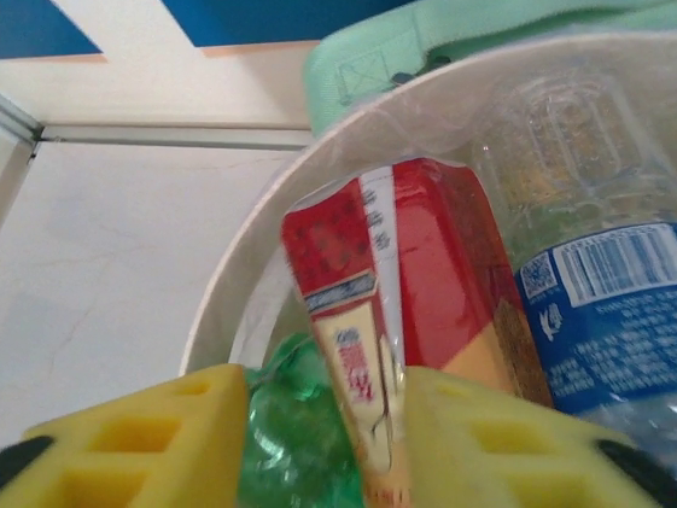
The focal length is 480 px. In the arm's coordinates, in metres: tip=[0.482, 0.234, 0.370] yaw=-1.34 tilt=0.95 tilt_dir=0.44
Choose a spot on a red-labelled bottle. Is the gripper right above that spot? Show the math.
Red-labelled bottle: at (404, 279)
Where the gripper would land: (358, 401)
Error right in the image ≈ 0.015 m
Error up in the image ≈ 0.028 m
Image right, in the arm's axes = (cos(yaw), sin(yaw)) = (cos(-1.34), sin(-1.34)) = (0.229, -0.973)
Image up, in the arm's axes = (-sin(yaw), cos(yaw)) = (0.973, 0.229)
Move = error right · image right + error up · image up = 0.015 · (0.229, -0.973) + 0.028 · (0.973, 0.229) = (0.031, -0.008) m
Goal = tip + move = (0.482, 0.234) + (0.031, -0.008) = (0.513, 0.226) m
Length of the move = √(0.031² + (-0.008)²) = 0.032 m
Lined up (within 0.02 m)? 0.032 ≥ 0.02, so no
